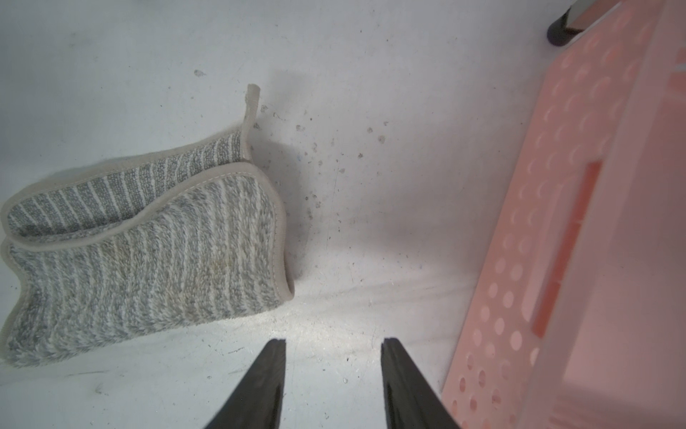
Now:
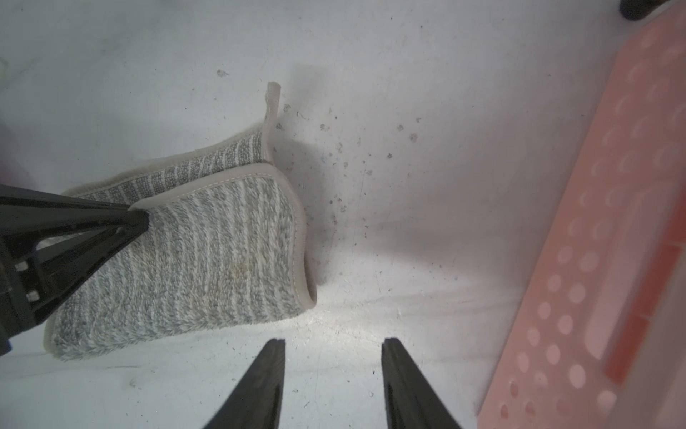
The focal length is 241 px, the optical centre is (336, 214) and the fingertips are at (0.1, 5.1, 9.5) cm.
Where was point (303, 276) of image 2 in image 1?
[282, 270]
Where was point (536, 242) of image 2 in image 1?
[487, 232]
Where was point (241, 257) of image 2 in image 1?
[220, 253]
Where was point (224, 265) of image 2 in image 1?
[202, 262]
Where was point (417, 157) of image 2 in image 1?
[385, 157]
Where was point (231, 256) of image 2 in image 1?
[210, 252]
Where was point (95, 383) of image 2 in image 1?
[55, 392]
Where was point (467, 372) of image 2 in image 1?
[432, 353]
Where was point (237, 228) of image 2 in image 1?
[218, 225]
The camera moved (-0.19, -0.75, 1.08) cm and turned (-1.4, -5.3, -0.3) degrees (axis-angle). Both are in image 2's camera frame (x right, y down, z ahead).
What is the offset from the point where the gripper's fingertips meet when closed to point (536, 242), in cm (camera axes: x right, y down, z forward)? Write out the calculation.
In image 1: (487, 232)
Lens distortion: small
Corrected for the turn = (487, 232) rotated by (1.4, 5.3, 0.3) degrees = (520, 228)
Disparity in x = 520 - 536 = -16 px
Pixels from centre = 520 - 336 = 184 px
Depth = (focal length * move right - pixels from centre * move ahead) / disparity = (241 * (-0.19) - 184 * 1.08) / (-16) = (-45.79 - 198.72) / (-16) = -244.51 / (-16) = 15.3 cm
Right of the camera ~ 12.8 cm
Down from the camera ~ 1.6 cm
Offset = (right, down, depth) - fingertips = (12.8, 1.6, 15.3) - (0.1, 5.1, 9.5) = (12.7, -3.5, 5.8) cm
Between the fingers? no
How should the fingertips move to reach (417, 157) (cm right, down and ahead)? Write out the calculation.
In image 1: (385, 157)
Lens distortion: small
Corrected for the turn = (385, 157) rotated by (1.4, 5.3, 0.3) degrees = (409, 150)
Disparity in x = 409 - 417 = -8 px, too small to triangulate
Estimated depth ~ 15.8 cm
Right of the camera ~ 5.3 cm
Down from the camera ~ -3.5 cm
Offset = (right, down, depth) - fingertips = (5.3, -3.5, 15.8) - (0.1, 5.1, 9.5) = (5.2, -8.6, 6.3) cm
Between the fingers? no
